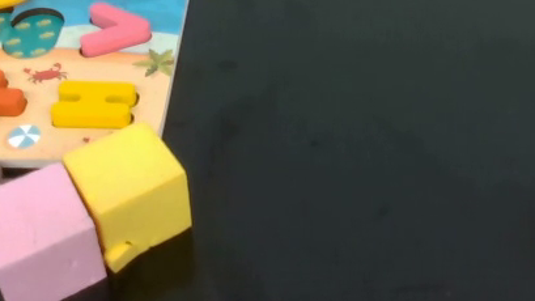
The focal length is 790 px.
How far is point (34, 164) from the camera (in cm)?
32.1
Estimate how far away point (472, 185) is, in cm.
33.9
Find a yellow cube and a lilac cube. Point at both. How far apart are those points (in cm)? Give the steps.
Yellow cube: pixel (130, 193), depth ≈ 27.9 cm
Lilac cube: pixel (34, 237), depth ≈ 26.5 cm
Gap across the image ≈ 3.0 cm
Depth gap = 27.9 − 26.5 = 1.4 cm
Distance = √(gap across the image² + depth gap²) = √(3.0² + 1.4²) = 3.3 cm
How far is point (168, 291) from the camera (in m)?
0.29
